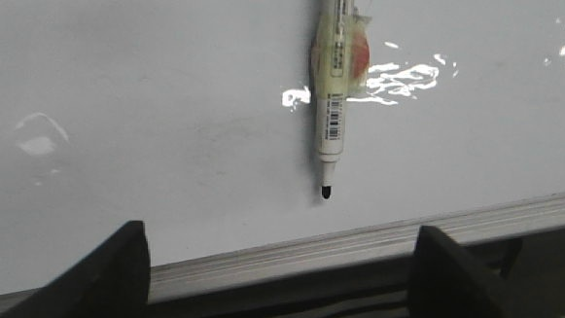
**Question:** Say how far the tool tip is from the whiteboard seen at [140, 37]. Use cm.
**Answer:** 17.1

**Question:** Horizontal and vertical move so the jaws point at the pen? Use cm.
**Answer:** right by 2.8, up by 3.1

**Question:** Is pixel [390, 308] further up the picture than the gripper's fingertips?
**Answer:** no

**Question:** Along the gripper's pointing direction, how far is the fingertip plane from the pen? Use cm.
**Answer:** 13.3

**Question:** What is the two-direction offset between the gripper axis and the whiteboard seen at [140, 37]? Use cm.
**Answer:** left by 7.1, up by 2.5

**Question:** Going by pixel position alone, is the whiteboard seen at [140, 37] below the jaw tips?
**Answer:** no

